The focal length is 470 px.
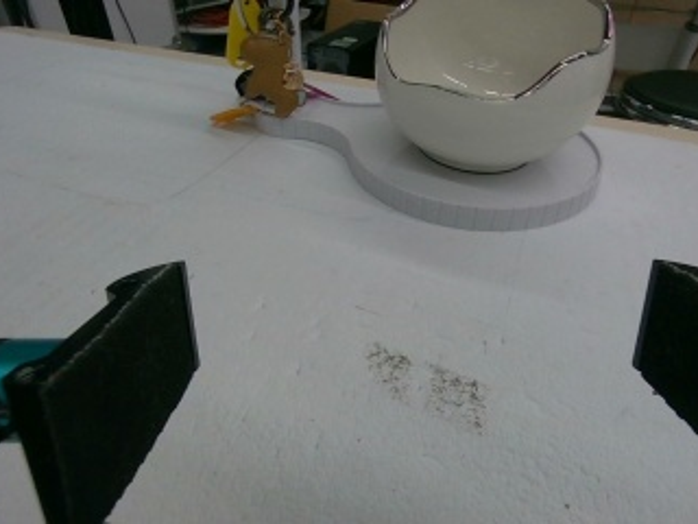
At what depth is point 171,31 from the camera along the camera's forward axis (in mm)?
2130

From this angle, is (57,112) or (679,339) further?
(57,112)

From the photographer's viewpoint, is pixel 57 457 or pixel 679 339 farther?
pixel 679 339

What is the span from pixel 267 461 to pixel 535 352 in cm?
11.7

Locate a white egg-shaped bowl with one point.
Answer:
(496, 88)

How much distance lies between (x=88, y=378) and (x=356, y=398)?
131mm

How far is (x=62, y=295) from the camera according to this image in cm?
22.6

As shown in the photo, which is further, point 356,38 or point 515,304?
point 356,38

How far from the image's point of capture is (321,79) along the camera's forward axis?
0.492 metres

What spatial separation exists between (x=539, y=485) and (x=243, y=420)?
0.346 ft

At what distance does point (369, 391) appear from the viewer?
0.184m

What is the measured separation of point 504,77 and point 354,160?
4.67 inches

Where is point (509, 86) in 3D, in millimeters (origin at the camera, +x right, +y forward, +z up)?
(108, 315, 118)

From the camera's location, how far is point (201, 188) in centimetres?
30.0

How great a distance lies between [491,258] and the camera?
24.7cm

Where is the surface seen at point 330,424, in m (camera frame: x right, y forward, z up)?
(-0.007, 0.173, -0.059)

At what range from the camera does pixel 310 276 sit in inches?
9.32

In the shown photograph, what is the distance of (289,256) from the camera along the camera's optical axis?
248 millimetres
